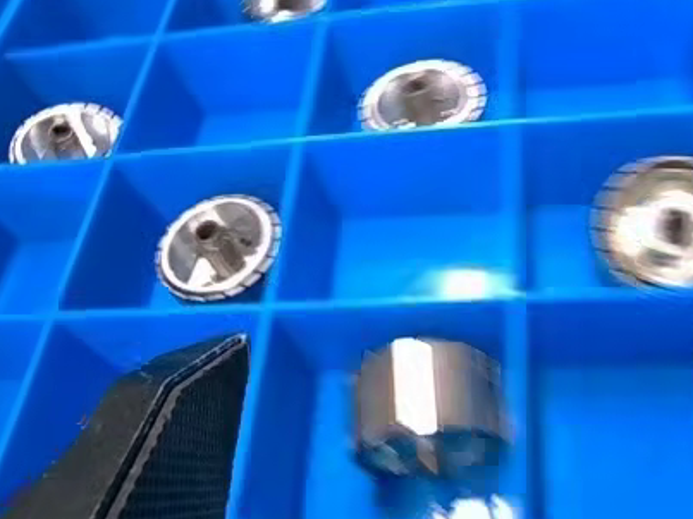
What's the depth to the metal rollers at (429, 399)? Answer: 0.132 metres
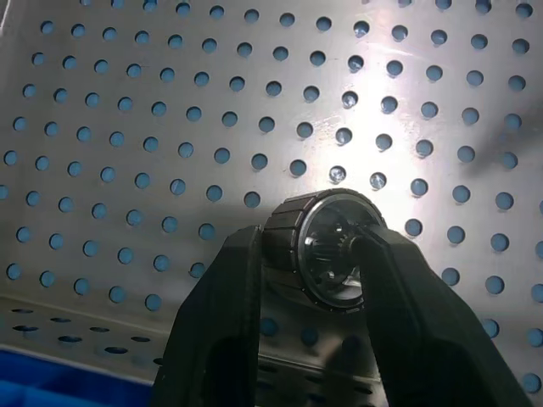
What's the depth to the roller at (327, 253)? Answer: 0.110 metres
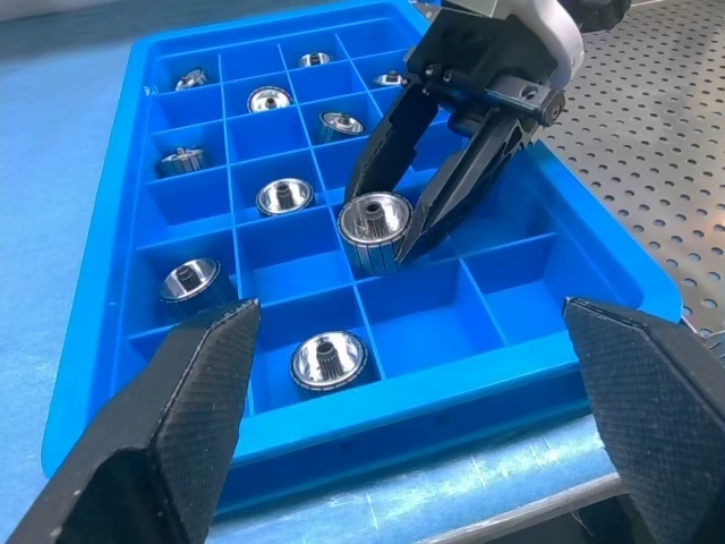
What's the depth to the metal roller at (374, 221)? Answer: 0.214 metres
